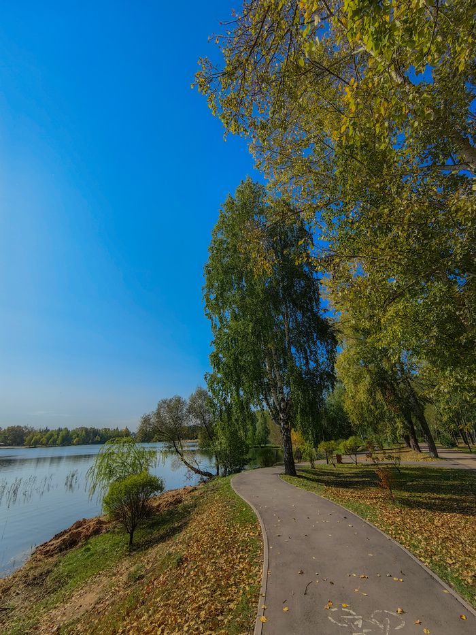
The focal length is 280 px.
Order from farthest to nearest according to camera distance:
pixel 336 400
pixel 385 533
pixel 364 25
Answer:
pixel 336 400, pixel 385 533, pixel 364 25

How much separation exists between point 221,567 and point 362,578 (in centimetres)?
266

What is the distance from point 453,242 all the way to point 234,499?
10172mm

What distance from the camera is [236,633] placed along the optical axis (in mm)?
3902

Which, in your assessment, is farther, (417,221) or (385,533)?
(385,533)

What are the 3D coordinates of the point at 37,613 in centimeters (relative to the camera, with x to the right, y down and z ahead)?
(-524, 771, 739)

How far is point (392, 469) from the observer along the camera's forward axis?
1625 cm

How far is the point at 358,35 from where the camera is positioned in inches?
111

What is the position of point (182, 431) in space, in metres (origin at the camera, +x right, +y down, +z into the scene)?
(-5.78, 11.84, 29.59)

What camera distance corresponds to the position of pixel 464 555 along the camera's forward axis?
220 inches

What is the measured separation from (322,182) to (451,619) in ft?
26.8

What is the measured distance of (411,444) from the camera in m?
29.5

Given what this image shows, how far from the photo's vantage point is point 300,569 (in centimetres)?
509

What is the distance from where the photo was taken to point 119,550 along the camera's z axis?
9.88 meters

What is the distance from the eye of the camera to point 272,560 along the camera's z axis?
5.48 metres

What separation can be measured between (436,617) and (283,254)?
12.8m

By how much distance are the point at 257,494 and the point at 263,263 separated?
27.8 ft

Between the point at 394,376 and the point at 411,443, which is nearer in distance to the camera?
the point at 394,376

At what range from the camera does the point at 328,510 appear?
8.23 m

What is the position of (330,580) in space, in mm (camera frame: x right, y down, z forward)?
(1526, 4358, 4699)

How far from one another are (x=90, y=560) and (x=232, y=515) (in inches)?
221

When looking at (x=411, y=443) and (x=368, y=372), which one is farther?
(x=411, y=443)

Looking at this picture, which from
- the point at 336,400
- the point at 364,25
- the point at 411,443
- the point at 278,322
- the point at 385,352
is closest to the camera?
the point at 364,25
